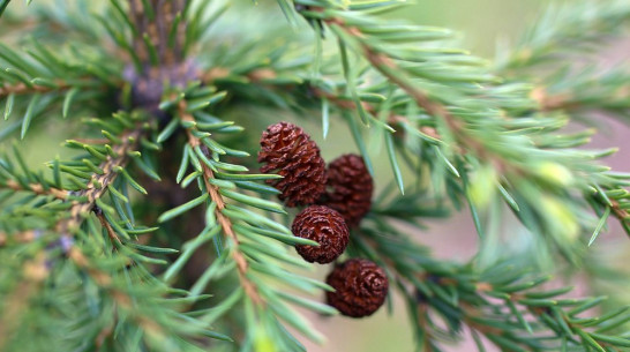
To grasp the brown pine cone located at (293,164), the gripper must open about 15 mm.
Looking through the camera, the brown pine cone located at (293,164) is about 206 mm away.
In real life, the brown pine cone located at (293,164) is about 22 mm long.
